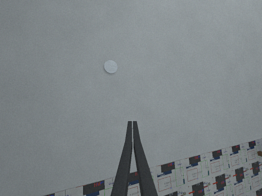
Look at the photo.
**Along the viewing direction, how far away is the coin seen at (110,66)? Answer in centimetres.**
About 21.7 centimetres.

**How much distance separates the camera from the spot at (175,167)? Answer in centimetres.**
Roughly 109.6 centimetres.

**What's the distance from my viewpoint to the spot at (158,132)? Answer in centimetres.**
It's roughly 23.8 centimetres from the lens.

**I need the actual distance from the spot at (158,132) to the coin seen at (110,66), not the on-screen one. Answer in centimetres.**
Around 15.4 centimetres.

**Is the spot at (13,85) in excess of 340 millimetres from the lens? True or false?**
False.

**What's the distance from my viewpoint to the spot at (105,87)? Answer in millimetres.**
212 millimetres, roughly.

